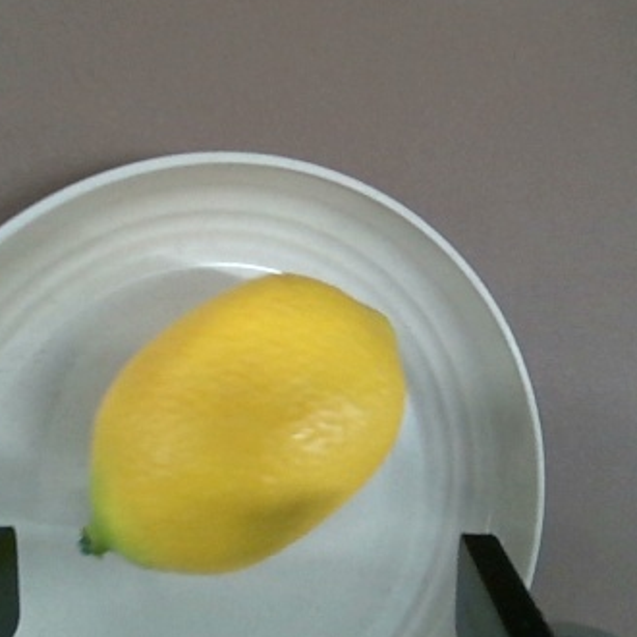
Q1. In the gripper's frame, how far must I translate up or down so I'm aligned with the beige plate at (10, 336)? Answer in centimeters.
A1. The gripper should go 5 cm up.

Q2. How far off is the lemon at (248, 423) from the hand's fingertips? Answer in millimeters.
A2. 34 mm, roughly.

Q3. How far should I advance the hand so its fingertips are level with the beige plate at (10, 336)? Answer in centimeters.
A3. I'd say 3 cm.

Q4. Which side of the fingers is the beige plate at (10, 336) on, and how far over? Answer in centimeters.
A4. Estimate: 6 cm to the left.

